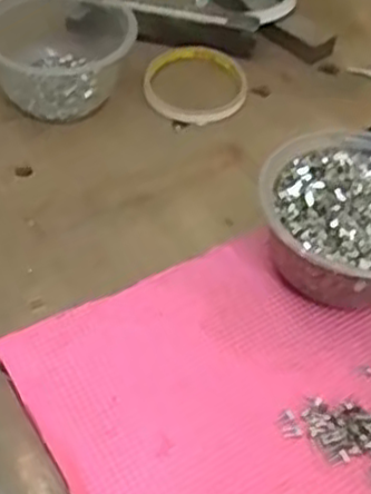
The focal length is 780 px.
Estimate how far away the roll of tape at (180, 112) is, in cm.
62.6
